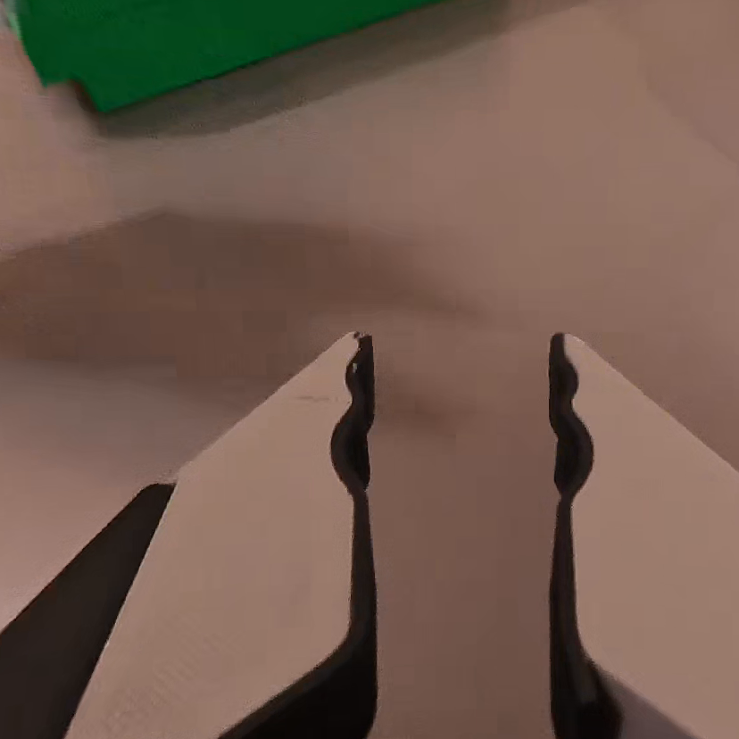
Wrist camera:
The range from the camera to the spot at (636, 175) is 358 millimeters.
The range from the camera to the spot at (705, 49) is 411 millimeters.
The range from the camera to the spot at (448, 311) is 319 millimeters.
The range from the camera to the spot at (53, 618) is 79 millimeters.
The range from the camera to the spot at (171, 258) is 352 millimeters.
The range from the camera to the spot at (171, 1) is 379 millimeters.
